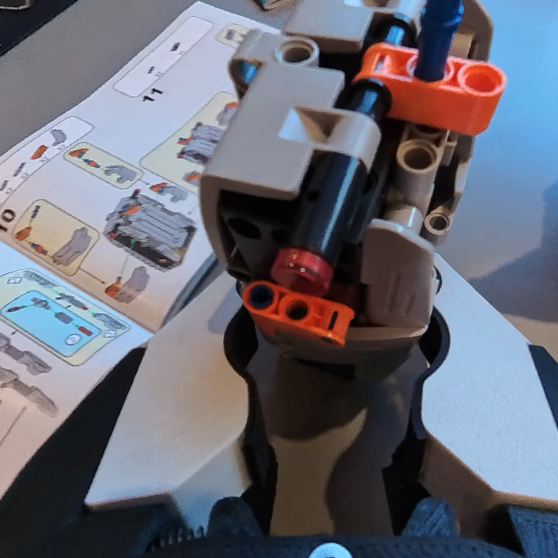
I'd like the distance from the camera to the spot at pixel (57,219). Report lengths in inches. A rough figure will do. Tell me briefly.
The camera is 8 inches from the spot at pixel (57,219).
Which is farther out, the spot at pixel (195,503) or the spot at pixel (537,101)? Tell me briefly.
The spot at pixel (537,101) lies farther out.
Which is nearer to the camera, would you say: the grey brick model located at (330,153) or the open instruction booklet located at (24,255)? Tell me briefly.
That would be the grey brick model.
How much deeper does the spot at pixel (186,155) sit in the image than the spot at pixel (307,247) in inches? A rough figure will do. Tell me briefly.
It's 6 inches deeper.
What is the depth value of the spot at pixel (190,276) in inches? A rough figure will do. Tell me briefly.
Its depth is about 7 inches.
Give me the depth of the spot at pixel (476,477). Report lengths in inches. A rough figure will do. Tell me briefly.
The spot at pixel (476,477) sits about 2 inches away.
